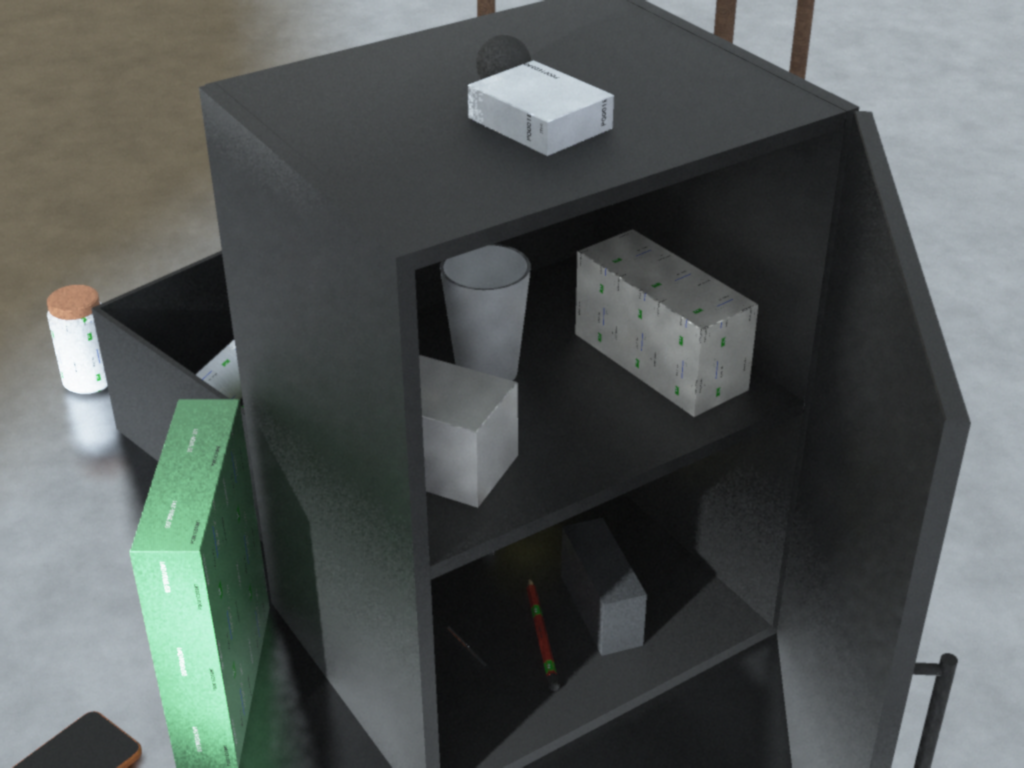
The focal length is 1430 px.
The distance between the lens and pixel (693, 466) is 143 centimeters.
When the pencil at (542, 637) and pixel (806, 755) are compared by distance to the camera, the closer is pixel (806, 755).
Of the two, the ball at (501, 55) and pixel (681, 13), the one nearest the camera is the ball at (501, 55).
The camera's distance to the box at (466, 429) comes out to 109 centimeters.
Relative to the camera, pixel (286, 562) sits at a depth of 136 centimeters.
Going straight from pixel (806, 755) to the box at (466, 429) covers 41 centimeters.
